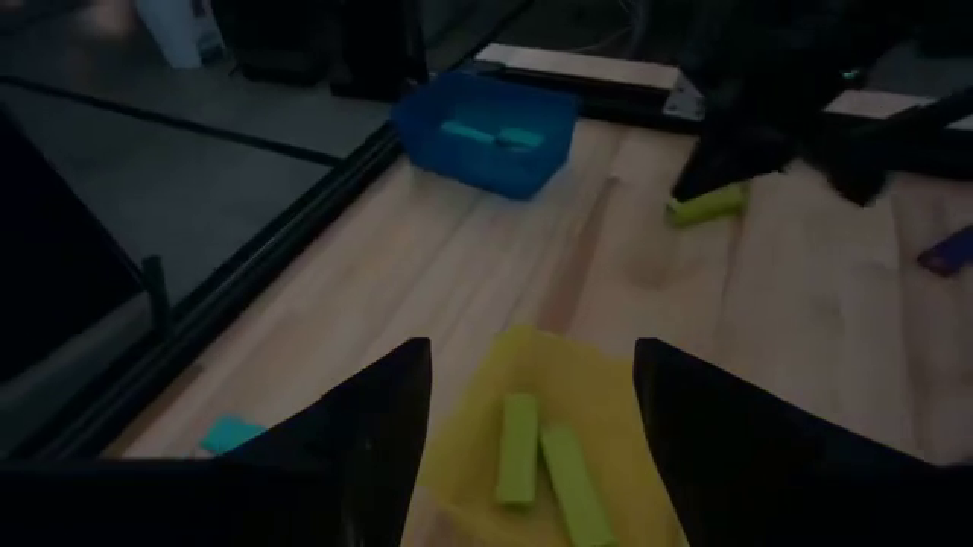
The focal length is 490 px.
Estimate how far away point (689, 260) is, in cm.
45.6
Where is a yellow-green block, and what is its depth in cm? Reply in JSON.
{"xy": [583, 511], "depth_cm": 29.7}
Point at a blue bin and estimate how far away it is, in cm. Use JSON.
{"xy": [494, 107], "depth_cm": 60.0}
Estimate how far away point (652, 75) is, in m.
0.703
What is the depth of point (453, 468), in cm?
30.4
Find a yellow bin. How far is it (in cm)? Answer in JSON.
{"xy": [538, 363], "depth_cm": 34.4}
